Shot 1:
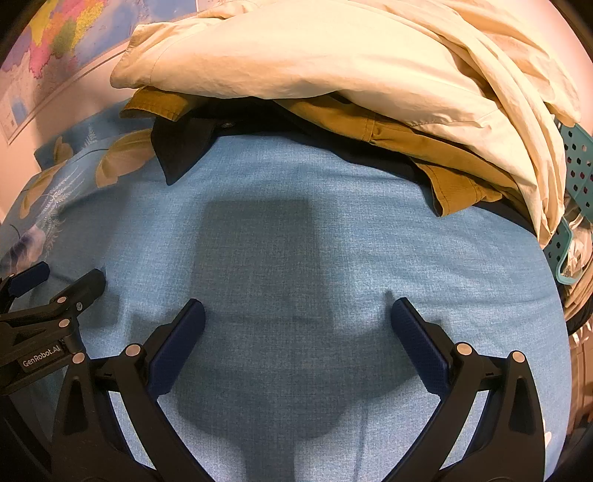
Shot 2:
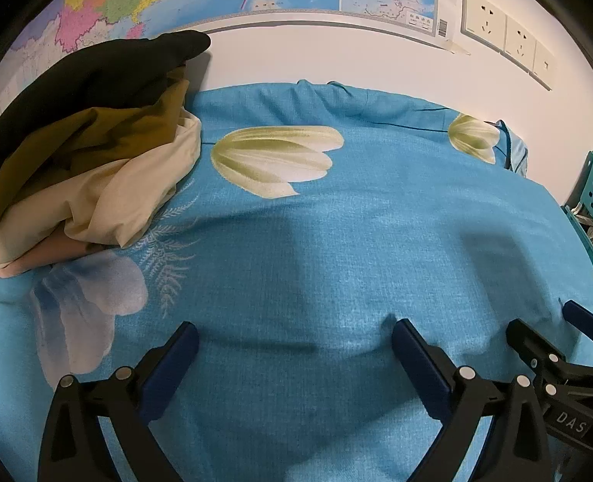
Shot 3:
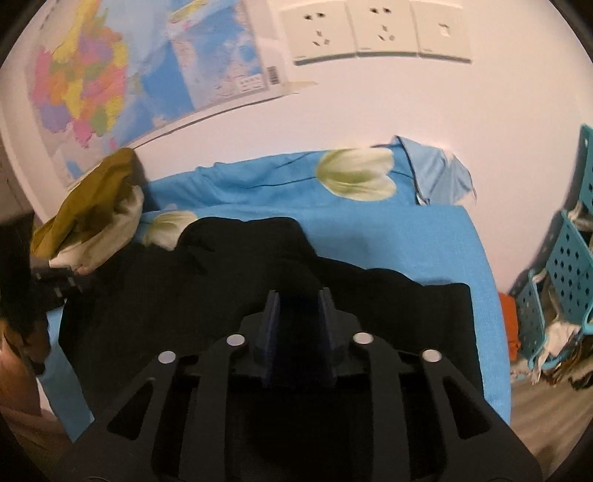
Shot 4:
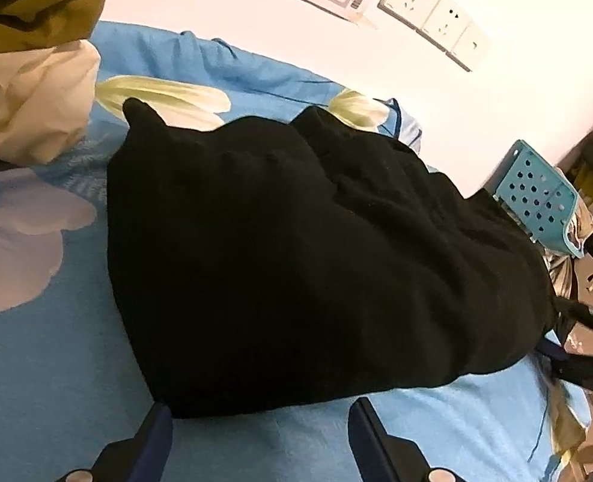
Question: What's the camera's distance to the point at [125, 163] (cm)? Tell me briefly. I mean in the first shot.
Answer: Roughly 20.7 centimetres from the viewpoint.

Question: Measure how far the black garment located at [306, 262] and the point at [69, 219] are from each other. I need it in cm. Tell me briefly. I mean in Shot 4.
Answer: I get 13.0 centimetres.

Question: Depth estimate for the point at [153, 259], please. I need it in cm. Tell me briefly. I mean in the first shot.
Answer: 13.3 centimetres.

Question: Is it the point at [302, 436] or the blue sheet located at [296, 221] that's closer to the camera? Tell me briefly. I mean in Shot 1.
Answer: The point at [302, 436] is nearer the lens.

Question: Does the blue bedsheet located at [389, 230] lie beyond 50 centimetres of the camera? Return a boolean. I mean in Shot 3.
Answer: False

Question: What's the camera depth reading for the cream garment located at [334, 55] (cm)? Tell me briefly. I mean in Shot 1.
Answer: Roughly 10.2 centimetres.

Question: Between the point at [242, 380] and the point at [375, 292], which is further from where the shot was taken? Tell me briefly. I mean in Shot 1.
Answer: That would be the point at [375, 292].

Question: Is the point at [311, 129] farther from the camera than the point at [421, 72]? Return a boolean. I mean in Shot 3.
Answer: True

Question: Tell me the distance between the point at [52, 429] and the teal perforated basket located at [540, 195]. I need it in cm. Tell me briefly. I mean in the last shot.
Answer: 98.1 centimetres or so.

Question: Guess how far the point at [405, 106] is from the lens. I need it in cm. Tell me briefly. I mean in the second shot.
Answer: The depth is 27.3 centimetres.

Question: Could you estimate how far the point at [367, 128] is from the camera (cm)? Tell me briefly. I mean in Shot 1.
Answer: Depth: 13.9 centimetres.

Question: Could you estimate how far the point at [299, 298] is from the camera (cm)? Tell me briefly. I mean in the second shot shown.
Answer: It's roughly 12.5 centimetres from the lens.

